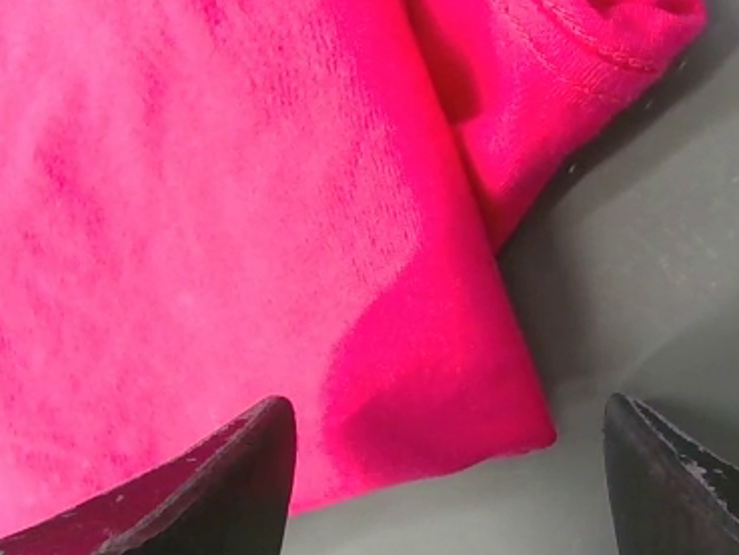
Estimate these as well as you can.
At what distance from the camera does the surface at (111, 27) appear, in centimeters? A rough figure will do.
The surface at (111, 27) sits about 19 cm away.
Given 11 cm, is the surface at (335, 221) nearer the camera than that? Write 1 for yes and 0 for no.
0
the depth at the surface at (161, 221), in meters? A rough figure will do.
About 0.19 m from the camera.
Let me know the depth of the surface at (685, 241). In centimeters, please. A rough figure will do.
Looks like 13 cm.
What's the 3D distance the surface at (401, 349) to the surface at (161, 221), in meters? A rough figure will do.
About 0.08 m, straight-line.
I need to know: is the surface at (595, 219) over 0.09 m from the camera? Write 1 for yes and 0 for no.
1
